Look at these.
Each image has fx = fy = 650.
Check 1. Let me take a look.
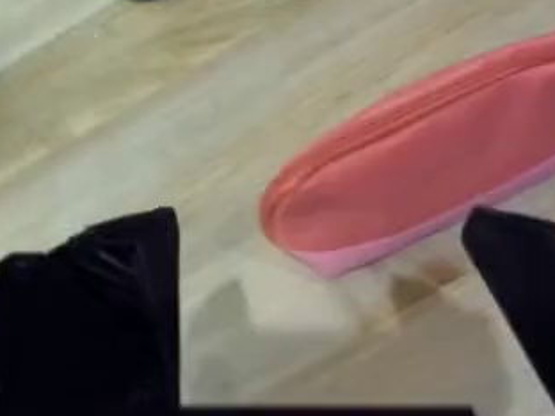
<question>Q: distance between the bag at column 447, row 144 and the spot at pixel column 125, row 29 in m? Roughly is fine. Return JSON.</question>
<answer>{"estimate_m": 0.27}</answer>
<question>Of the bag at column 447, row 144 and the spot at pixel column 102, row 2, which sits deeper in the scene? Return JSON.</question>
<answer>{"estimate": "spot at pixel column 102, row 2"}</answer>
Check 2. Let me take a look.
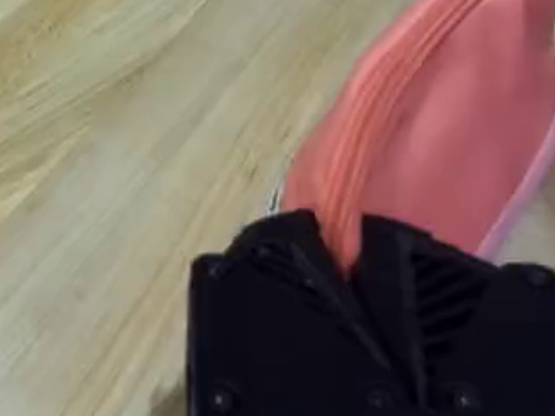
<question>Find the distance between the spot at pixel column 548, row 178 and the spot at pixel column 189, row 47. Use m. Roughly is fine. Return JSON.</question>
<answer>{"estimate_m": 0.19}</answer>
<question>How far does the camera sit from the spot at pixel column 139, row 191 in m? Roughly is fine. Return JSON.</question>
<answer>{"estimate_m": 0.29}</answer>
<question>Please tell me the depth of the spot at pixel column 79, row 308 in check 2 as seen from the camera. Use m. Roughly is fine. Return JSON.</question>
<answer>{"estimate_m": 0.26}</answer>
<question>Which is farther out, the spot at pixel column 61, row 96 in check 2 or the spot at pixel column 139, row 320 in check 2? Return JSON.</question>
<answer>{"estimate": "spot at pixel column 61, row 96 in check 2"}</answer>
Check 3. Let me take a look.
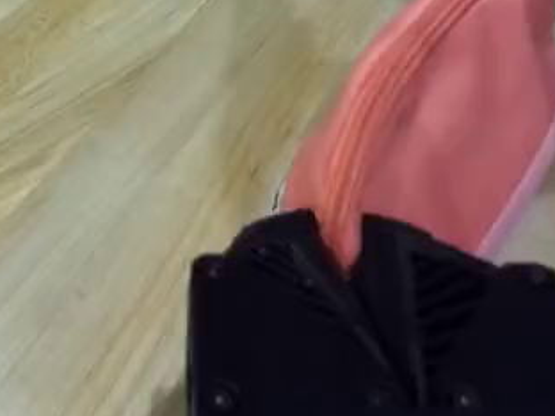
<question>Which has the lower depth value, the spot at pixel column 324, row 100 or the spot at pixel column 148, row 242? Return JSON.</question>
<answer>{"estimate": "spot at pixel column 148, row 242"}</answer>
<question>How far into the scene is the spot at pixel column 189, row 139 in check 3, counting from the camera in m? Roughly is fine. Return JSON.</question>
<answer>{"estimate_m": 0.32}</answer>
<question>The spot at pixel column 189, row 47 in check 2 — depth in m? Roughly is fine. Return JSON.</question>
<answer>{"estimate_m": 0.36}</answer>
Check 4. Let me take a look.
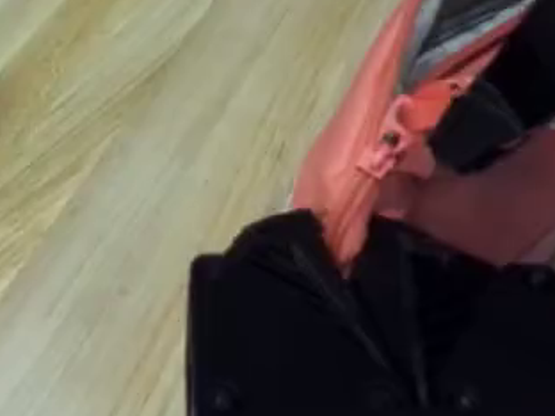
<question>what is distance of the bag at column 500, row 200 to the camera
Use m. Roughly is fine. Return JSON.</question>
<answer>{"estimate_m": 0.23}</answer>
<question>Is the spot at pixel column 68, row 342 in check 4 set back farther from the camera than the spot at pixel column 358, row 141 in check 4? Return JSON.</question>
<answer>{"estimate": true}</answer>
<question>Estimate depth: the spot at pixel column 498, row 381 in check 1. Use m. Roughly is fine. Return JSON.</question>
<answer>{"estimate_m": 0.42}</answer>
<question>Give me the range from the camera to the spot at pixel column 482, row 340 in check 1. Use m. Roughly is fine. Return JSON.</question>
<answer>{"estimate_m": 0.43}</answer>
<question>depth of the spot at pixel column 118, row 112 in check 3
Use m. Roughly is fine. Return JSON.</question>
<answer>{"estimate_m": 0.32}</answer>
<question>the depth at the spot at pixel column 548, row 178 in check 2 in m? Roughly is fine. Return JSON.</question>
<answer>{"estimate_m": 0.34}</answer>
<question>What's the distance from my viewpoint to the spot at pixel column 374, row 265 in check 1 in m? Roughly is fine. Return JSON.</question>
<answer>{"estimate_m": 0.45}</answer>
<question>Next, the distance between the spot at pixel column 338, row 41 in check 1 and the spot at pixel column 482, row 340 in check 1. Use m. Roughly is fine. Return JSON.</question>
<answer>{"estimate_m": 0.23}</answer>
